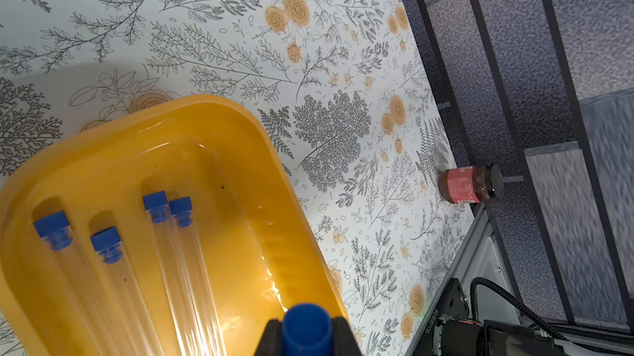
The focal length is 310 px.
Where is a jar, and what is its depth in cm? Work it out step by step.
Location: (473, 185)
Edges: (468, 167), (473, 202)
Size in the image = √((473 - 468)² + (202 - 167)²) = 35 px
True size ≈ 5.4 cm
Depth = focal length × true size / size in the image = 310 × 5.4 / 35 = 47.8 cm
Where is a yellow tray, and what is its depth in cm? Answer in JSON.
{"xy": [192, 147], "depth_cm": 25.8}
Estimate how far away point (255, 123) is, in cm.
22.6
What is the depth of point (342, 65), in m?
0.414
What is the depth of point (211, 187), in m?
0.264
